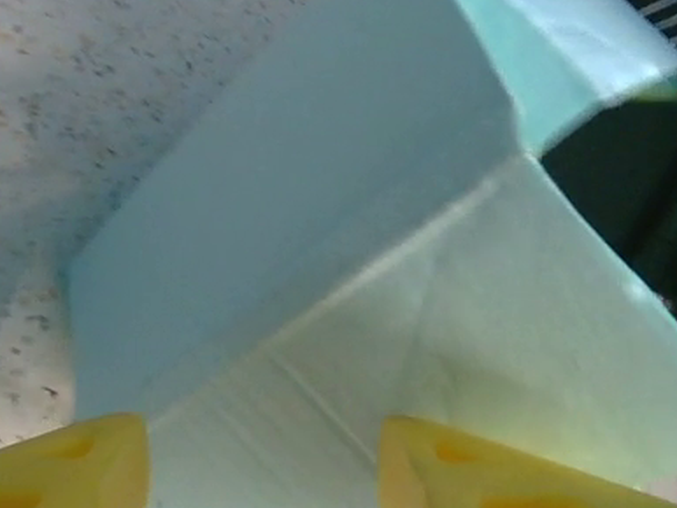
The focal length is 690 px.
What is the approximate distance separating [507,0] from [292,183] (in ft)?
0.12

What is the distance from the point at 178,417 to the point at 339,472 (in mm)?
26

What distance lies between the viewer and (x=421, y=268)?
0.282 ft

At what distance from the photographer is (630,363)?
0.09m

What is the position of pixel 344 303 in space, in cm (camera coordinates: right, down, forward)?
(0.1, 0.6, 9.0)

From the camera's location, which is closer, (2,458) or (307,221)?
(2,458)

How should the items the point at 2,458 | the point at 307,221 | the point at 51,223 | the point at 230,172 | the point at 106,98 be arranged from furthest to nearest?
the point at 106,98 → the point at 51,223 → the point at 230,172 → the point at 307,221 → the point at 2,458

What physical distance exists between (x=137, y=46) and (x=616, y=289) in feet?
0.50

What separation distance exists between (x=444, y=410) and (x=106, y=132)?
12.0 cm

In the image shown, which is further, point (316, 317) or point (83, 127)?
point (83, 127)

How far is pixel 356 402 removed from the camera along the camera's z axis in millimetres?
100

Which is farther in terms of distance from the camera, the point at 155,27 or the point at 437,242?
the point at 155,27

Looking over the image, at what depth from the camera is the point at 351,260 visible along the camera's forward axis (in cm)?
8.8

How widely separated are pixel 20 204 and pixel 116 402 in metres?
0.06

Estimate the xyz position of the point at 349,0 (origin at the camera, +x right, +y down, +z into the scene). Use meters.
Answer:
(0.002, -0.037, 0.098)

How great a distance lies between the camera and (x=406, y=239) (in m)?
0.08

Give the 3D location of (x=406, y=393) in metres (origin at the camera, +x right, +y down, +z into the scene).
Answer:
(0.009, 0.019, 0.098)

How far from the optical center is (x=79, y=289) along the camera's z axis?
0.492 feet

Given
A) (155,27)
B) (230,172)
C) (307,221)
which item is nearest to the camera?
(307,221)

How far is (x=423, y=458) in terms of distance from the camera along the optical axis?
0.08 metres

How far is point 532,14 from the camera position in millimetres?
91

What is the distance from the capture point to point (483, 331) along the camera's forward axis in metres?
0.09

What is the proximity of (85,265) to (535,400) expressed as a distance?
10.2 cm
